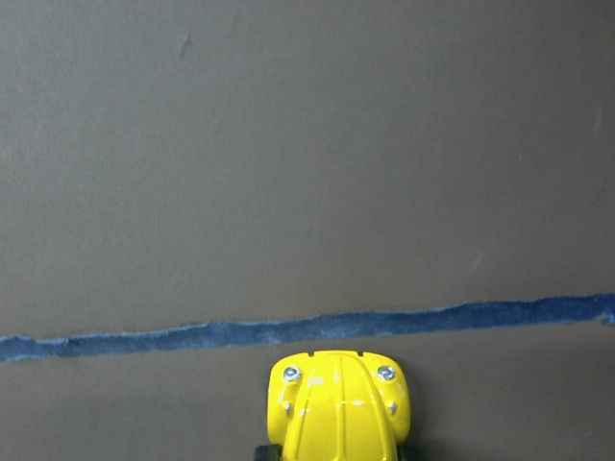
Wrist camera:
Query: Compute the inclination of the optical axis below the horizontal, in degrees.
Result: Approx. 89 deg
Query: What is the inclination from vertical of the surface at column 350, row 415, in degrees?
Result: Approx. 63 deg
